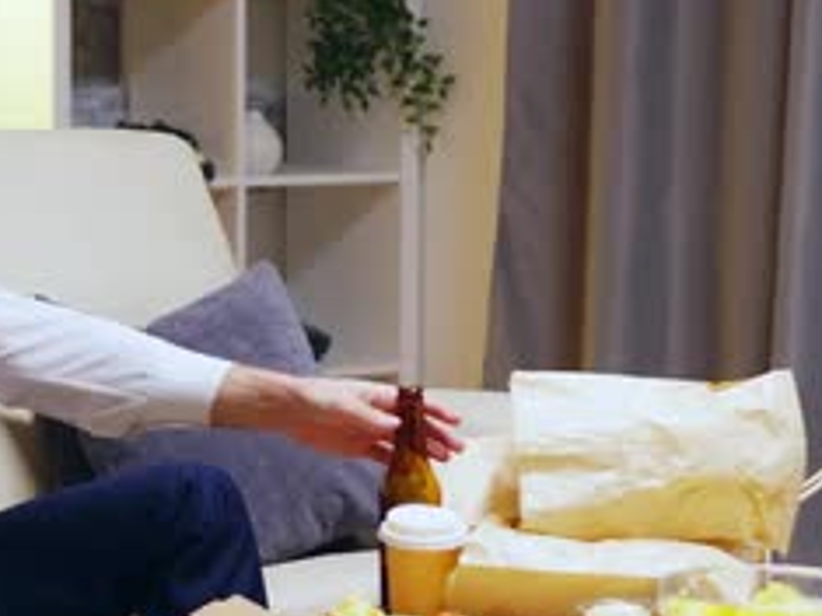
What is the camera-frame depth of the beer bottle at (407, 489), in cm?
261.3
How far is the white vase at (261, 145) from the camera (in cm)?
462.5
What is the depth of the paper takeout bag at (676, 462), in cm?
254.9
